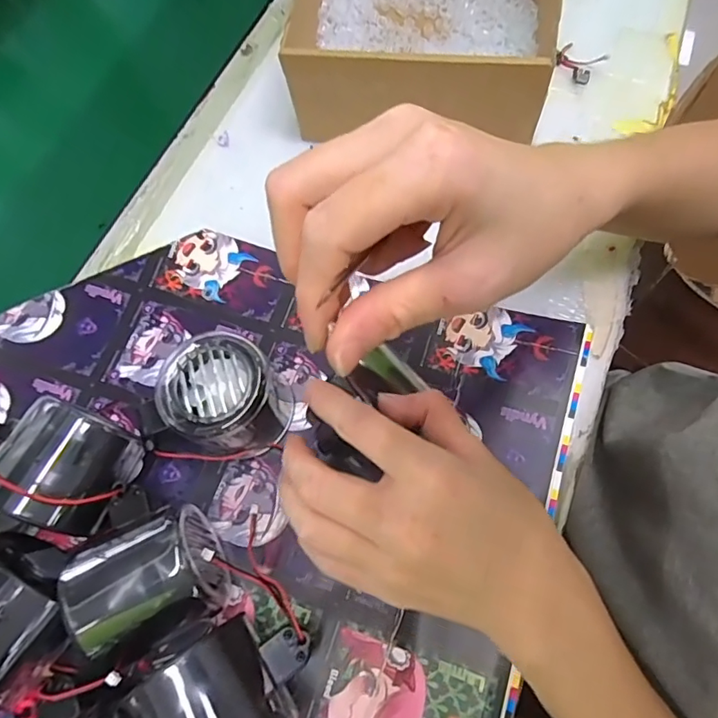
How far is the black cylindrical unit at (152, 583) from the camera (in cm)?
24.0
